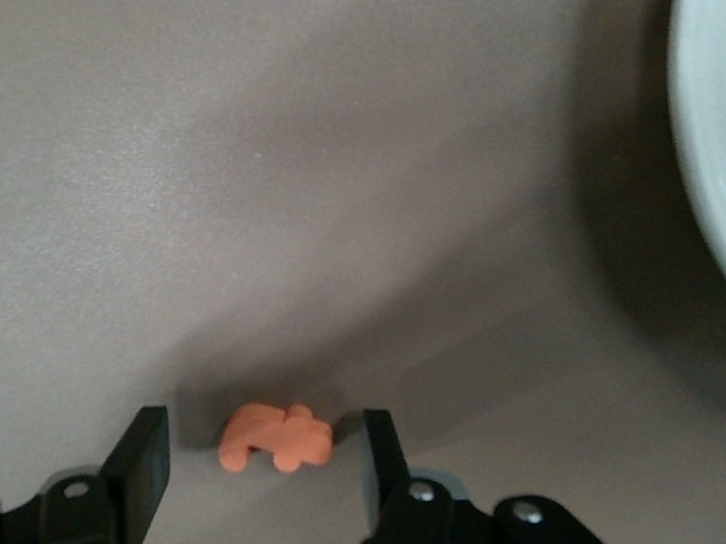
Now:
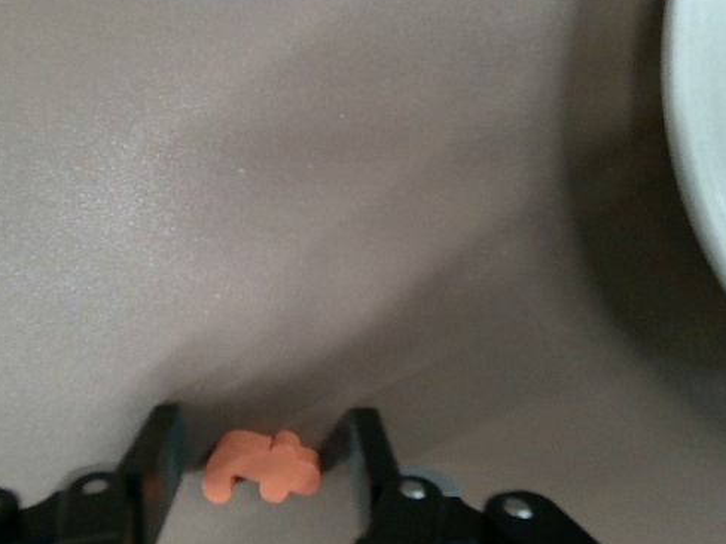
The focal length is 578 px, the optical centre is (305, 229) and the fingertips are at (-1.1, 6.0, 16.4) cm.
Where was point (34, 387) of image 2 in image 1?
[59, 360]
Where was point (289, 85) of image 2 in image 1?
[304, 72]
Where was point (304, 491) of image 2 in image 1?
[316, 461]
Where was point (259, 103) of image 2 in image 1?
[275, 89]
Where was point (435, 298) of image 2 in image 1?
[444, 279]
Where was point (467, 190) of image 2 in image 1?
[477, 175]
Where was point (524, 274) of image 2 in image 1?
[531, 256]
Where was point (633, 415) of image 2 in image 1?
[637, 397]
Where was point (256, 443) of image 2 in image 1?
[271, 416]
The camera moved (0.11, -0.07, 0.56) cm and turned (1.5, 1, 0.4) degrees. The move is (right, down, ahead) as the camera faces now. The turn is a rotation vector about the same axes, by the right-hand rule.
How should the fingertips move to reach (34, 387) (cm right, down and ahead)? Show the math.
In image 1: (59, 360)
Lens distortion: small, but the point shifts too little to triangulate reliably
Estimated depth ≈ 15.6 cm
Right of the camera = (x − centre x) × depth ÷ focal length = (34 − 305) × 15.6 ÷ 578 = -7.3 cm
Down from the camera = (y − centre y) × depth ÷ focal length = (387 − 229) × 15.6 ÷ 578 = 4.3 cm
From the fingertips = (right, down, depth) − fingertips = (-7.3, 4.3, 15.6) − (-1.1, 6.0, 16.4) = (-6.2, -1.7, -0.8) cm
Between the fingers? no
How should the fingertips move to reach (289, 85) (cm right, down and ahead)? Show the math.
In image 1: (304, 72)
Lens distortion: small
With the camera's turn undone = (304, 72) rotated by (-1.5, -1, -0.4) degrees = (293, 88)
Disparity in x = 293 − 289 = 4 px, too small to triangulate
Estimated depth ≈ 14.4 cm
Right of the camera = (x − centre x) × depth ÷ focal length = (289 − 305) × 14.4 ÷ 578 = -0.4 cm
Down from the camera = (y − centre y) × depth ÷ focal length = (85 − 229) × 14.4 ÷ 578 = -3.6 cm
From the fingertips = (right, down, depth) − fingertips = (-0.4, -3.6, 14.4) − (-1.1, 6.0, 16.4) = (0.7, -9.6, -2.0) cm
Between the fingers? no
